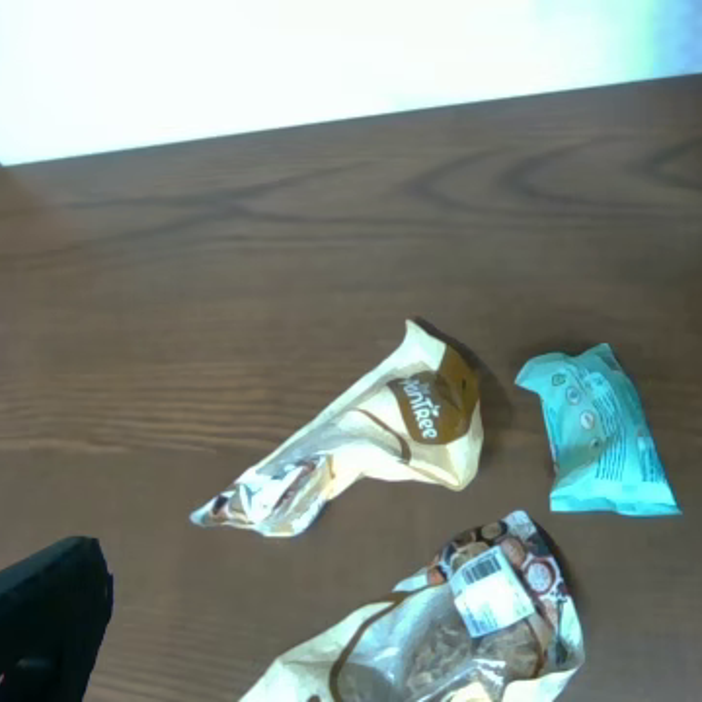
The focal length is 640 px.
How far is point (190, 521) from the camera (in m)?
0.481
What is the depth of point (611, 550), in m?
0.401
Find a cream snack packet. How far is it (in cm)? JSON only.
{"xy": [396, 431], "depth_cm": 42.0}
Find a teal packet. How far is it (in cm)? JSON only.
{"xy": [609, 468], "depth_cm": 38.4}
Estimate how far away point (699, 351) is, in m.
0.444
